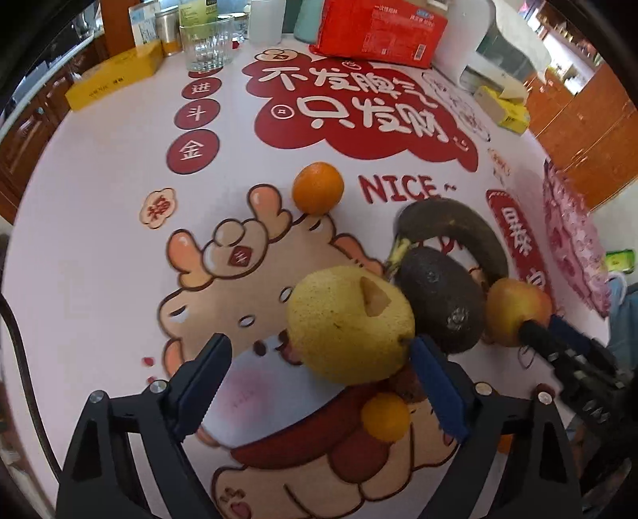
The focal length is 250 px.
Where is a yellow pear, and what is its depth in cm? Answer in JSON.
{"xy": [351, 323], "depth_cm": 11.0}
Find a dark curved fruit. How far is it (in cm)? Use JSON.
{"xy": [428, 218], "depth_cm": 18.3}
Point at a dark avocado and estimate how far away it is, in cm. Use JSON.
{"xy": [444, 296], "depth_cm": 13.5}
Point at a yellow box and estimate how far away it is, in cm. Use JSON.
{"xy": [493, 107], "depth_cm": 34.2}
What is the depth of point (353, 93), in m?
0.268
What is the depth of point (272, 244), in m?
0.176
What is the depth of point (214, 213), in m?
0.176
